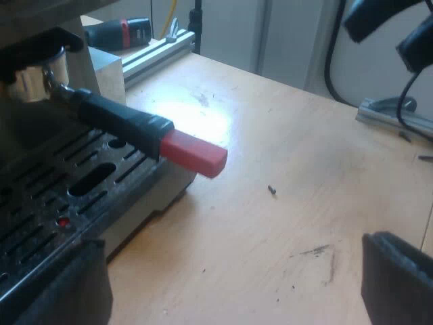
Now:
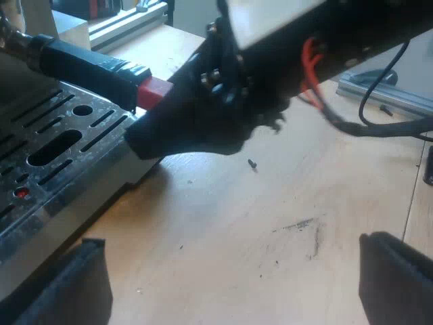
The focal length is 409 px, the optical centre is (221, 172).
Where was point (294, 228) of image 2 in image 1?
[311, 254]
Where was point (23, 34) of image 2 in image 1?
[66, 88]
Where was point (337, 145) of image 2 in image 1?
[354, 171]
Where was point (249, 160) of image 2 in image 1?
[269, 186]
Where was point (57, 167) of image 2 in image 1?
[94, 197]
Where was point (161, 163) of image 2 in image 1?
[187, 190]
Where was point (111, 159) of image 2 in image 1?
[141, 189]
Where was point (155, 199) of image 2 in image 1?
[180, 224]
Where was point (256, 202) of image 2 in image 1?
[275, 228]
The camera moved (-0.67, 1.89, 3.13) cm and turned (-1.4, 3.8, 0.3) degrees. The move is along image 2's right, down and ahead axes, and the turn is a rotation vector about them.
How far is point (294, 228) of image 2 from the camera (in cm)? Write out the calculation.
In image 1: (311, 254)
Lens distortion: small
Corrected for the turn = (311, 254) rotated by (1.4, -3.8, -0.3) degrees = (283, 242)
Shift in y = 242 - 228 = 14 px
Pixels from centre = 242 - 172 = 70 px
Depth = (focal length × move down - pixels from centre × move ahead) / shift = (409 × 1.89 - 70 × 3.13) / 14 = (773.01 - 219.1) / 14 = 553.91 / 14 = 39.6 cm
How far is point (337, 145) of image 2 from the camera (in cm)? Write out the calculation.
In image 1: (354, 171)
Lens distortion: small
Corrected for the turn = (354, 171) rotated by (1.4, -3.8, -0.3) degrees = (325, 161)
Shift in y = 161 - 145 = 16 px
Pixels from centre = 161 - 172 = -11 px
Depth = (focal length × move down - pixels from centre × move ahead) / shift = (409 × 1.89 - (-11) × 3.13) / 16 = (773.01 - (-34.43)) / 16 = 807.44 / 16 = 50.5 cm
